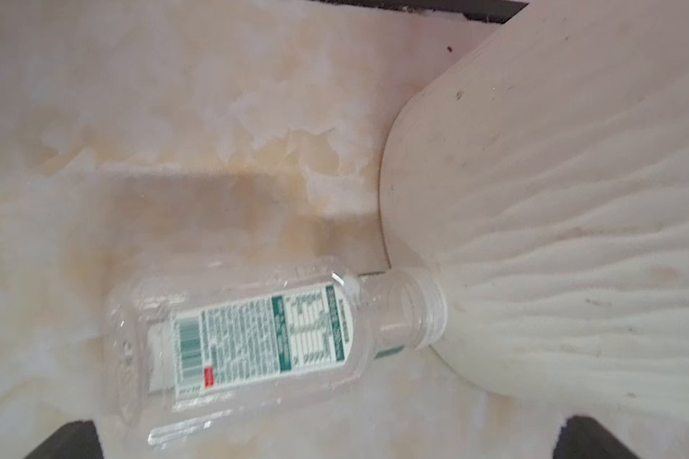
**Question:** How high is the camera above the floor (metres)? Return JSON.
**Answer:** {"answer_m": 0.234}

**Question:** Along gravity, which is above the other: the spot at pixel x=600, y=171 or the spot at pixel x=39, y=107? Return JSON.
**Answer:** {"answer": "spot at pixel x=600, y=171"}

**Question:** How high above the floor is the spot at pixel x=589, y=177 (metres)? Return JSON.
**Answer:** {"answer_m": 0.139}

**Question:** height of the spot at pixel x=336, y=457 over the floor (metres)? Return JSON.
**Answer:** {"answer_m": 0.000}

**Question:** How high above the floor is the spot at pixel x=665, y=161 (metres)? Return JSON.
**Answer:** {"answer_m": 0.166}

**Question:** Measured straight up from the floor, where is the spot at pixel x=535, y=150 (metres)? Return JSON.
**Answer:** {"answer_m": 0.119}

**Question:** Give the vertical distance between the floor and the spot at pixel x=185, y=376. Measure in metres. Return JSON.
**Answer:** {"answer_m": 0.060}

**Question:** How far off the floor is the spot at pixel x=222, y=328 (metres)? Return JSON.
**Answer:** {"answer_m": 0.061}

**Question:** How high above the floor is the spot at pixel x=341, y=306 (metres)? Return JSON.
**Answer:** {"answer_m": 0.059}

